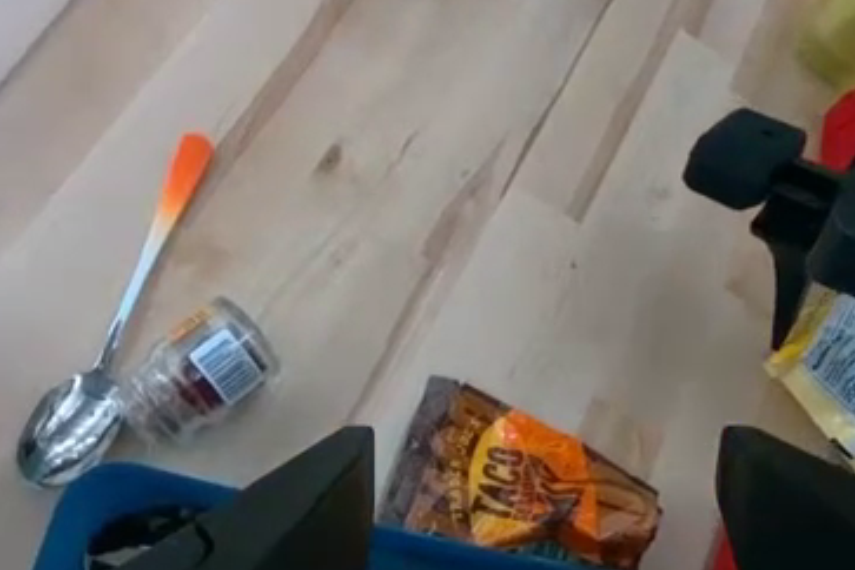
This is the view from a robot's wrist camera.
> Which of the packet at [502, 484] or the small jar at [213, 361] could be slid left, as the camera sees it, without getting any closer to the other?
the small jar
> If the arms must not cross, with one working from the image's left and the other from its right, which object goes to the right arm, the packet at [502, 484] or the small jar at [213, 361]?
the packet
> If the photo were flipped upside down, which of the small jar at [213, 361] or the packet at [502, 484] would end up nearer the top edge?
the packet
